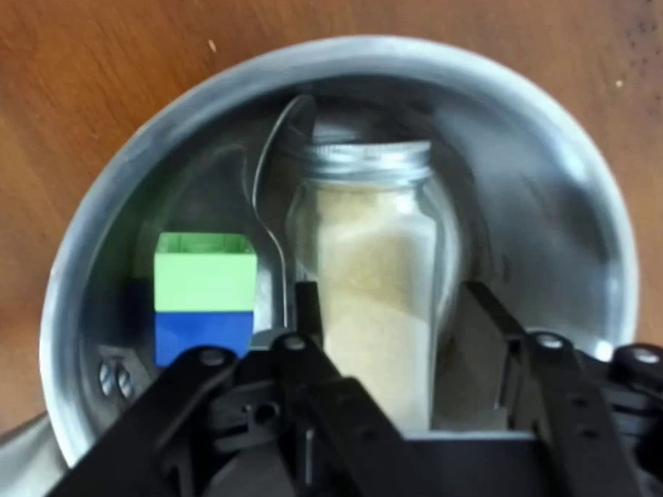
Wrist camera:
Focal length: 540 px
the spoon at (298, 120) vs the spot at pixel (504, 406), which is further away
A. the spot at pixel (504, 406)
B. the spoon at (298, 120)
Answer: B
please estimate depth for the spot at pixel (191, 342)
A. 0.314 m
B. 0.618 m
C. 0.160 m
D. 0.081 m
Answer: C
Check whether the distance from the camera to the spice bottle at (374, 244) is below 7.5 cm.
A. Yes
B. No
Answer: B
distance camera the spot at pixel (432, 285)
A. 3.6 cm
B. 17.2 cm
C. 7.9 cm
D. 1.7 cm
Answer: B
